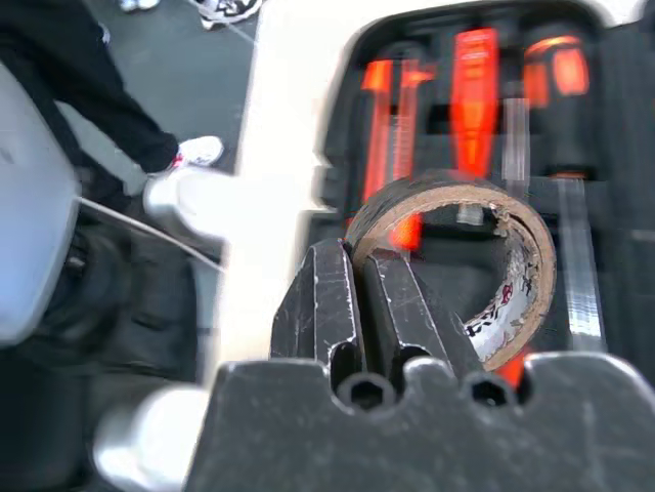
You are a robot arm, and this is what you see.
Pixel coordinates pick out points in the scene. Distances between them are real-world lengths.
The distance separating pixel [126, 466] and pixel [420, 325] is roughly 35.3cm.
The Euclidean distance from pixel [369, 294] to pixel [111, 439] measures 35.6cm.
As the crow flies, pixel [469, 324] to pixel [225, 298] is 14.3cm.
